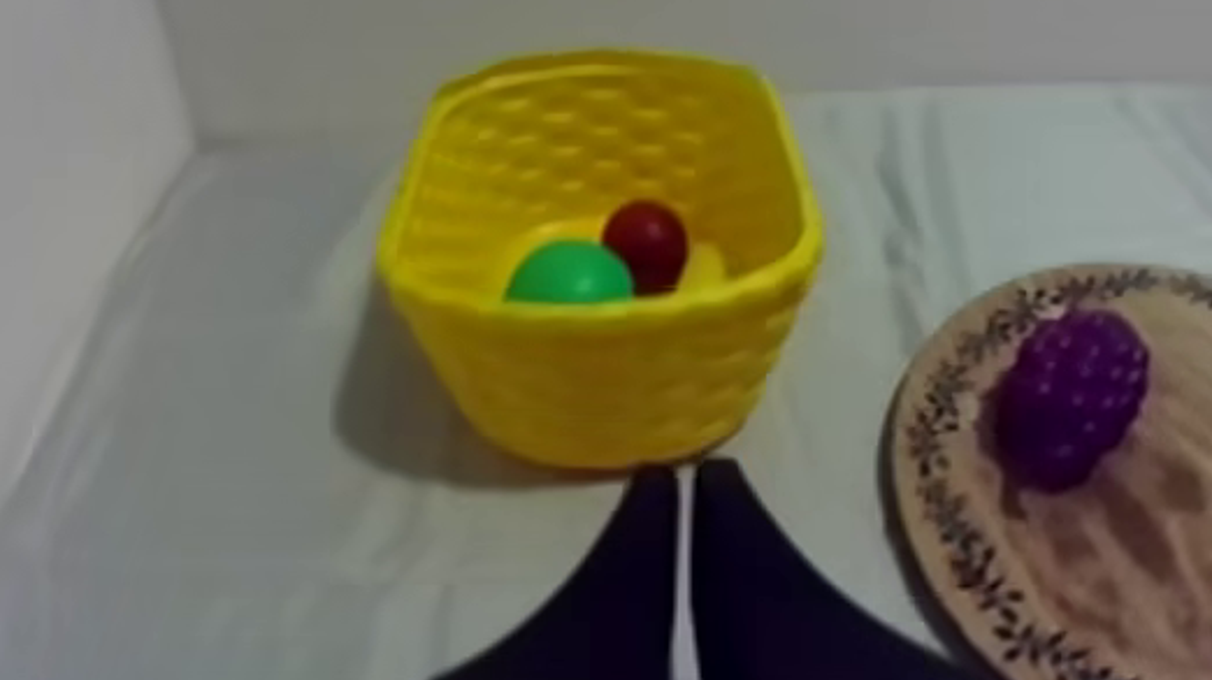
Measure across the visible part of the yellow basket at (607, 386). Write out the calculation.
Real size ≈ 17.5 cm
Opposite edges: (379, 259), (816, 259)
Size in the image = 816 - 379 = 437 px
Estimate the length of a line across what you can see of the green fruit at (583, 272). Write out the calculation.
Real size ≈ 5.5 cm
Opposite edges: (514, 272), (628, 272)
Size in the image = 628 - 514 = 114 px
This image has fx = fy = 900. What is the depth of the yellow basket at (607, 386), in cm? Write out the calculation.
Depth = focal length × real size / size in the image = 900 × 17.5 / 437 = 36.0 cm
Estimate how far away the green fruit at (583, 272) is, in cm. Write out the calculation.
Depth = focal length × real size / size in the image = 900 × 5.5 / 114 = 43.4 cm
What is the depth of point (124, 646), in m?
0.329
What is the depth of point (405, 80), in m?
0.675
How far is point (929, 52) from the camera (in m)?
0.665
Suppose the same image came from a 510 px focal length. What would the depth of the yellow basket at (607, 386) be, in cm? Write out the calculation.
Depth = focal length × real size / size in the image = 510 × 17.5 / 437 = 20.4 cm
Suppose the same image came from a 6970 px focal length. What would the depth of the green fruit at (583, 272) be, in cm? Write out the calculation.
Depth = focal length × real size / size in the image = 6970 × 5.5 / 114 = 336.3 cm
